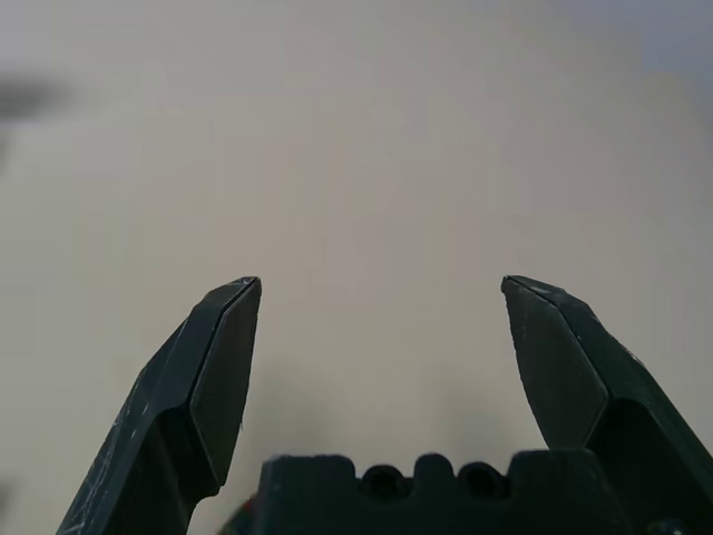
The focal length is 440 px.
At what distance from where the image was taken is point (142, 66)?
0.900ft

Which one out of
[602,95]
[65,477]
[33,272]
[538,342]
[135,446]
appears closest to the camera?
[135,446]

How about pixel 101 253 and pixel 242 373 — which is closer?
pixel 242 373

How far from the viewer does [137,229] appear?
0.196 m

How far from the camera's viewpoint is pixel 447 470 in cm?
6.0

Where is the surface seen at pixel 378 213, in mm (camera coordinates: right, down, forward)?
(17, -31, 253)

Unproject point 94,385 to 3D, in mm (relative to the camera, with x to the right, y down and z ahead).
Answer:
(-88, 41, 151)

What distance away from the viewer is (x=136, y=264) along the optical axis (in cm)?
18.5

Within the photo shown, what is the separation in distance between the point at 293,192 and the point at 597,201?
0.823 ft

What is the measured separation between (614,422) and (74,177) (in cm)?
22.8

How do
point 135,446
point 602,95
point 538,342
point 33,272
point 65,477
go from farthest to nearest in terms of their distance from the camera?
1. point 602,95
2. point 33,272
3. point 65,477
4. point 538,342
5. point 135,446

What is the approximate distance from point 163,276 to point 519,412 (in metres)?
0.168

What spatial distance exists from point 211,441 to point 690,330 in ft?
1.019

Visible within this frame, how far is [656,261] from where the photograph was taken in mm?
317

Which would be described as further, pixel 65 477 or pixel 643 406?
pixel 65 477

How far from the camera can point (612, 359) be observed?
83 millimetres

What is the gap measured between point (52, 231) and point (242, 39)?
224mm

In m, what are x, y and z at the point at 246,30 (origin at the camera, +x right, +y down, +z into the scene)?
(-0.081, -0.187, 0.346)

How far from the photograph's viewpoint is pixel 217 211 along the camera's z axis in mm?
218

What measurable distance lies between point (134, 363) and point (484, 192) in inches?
9.41

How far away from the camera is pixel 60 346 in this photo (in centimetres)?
15.5

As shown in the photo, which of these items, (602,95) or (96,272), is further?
(602,95)

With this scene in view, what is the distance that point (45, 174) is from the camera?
0.200m
